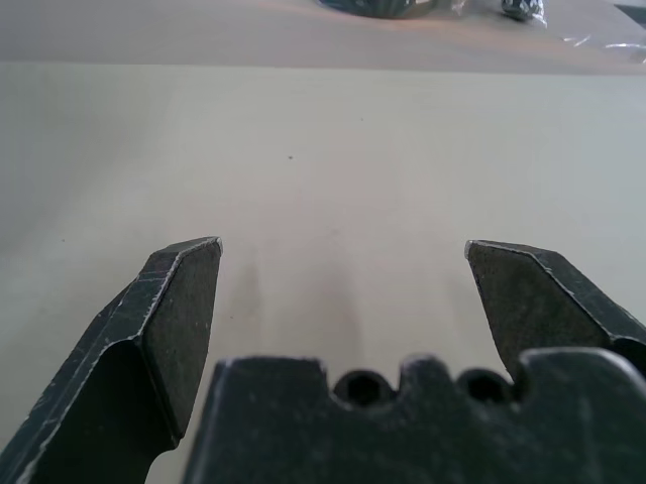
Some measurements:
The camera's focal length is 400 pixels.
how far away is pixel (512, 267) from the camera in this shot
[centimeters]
roughly 8.3 cm

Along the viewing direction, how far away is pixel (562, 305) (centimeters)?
roughly 6.8 cm

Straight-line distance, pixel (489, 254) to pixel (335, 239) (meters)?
roughly 0.070 m

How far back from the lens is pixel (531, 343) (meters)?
roughly 0.075 m

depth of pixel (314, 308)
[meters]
roughly 0.131 m

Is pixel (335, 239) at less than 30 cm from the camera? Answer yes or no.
yes

